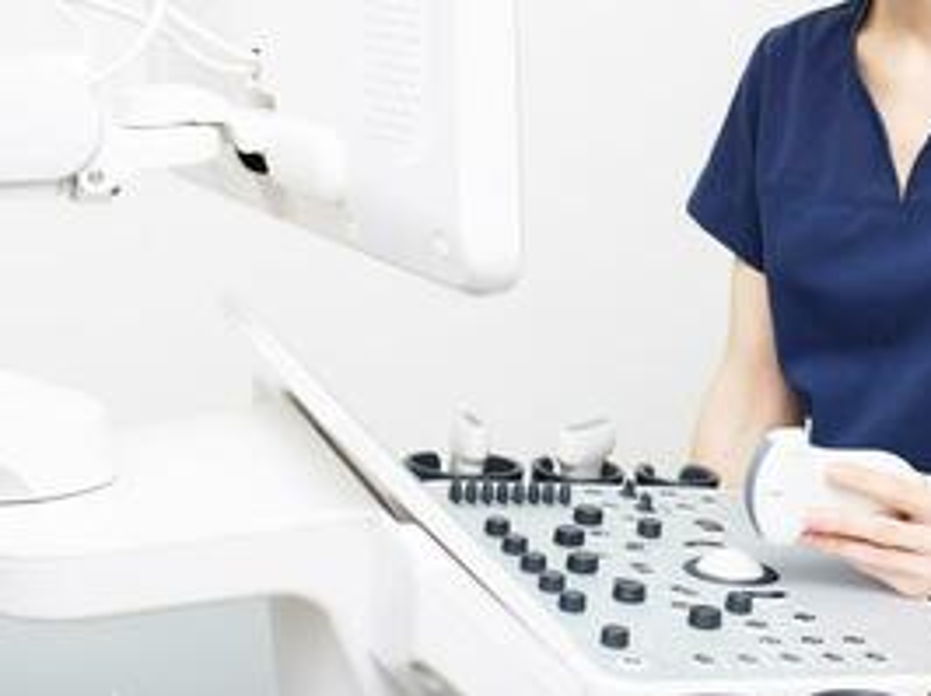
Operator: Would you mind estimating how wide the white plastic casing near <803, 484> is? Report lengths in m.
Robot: ~0.07 m
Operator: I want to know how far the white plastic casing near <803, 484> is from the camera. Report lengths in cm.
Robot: ~199 cm
